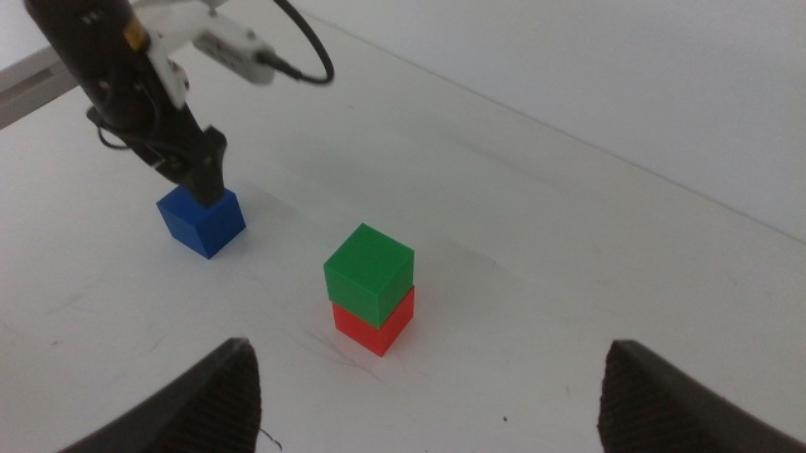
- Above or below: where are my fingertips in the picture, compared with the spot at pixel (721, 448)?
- above
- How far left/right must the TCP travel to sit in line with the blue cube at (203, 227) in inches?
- left by 7.3 inches
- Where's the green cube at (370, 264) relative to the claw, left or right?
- left
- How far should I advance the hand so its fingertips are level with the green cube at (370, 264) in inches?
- 11.4 inches
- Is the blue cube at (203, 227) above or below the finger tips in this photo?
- above
